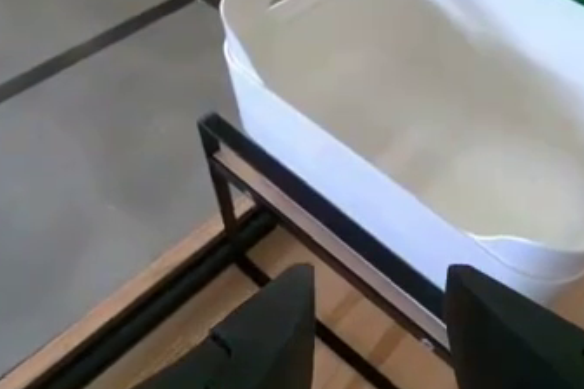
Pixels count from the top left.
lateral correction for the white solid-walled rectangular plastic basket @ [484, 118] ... Right
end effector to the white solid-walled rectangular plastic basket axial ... 25.3 centimeters
